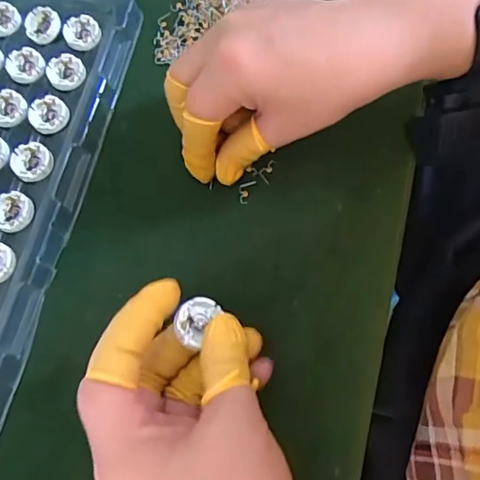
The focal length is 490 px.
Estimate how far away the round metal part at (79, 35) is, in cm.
31.6
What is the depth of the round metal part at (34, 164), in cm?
28.6
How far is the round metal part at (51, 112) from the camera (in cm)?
29.6
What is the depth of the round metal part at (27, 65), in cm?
30.9
